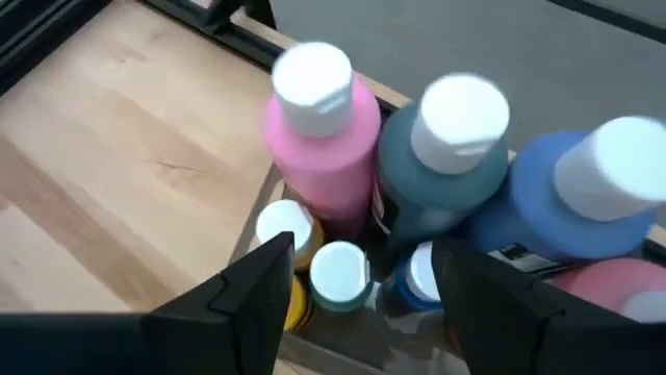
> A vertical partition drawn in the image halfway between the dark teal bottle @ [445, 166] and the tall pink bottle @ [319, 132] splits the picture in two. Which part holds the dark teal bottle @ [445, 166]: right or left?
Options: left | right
right
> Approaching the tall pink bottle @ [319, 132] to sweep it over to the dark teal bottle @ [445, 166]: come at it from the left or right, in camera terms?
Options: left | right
left
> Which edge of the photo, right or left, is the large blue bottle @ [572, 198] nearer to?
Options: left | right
right
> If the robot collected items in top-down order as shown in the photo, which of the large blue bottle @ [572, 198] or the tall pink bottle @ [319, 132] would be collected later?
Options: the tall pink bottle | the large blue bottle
the large blue bottle
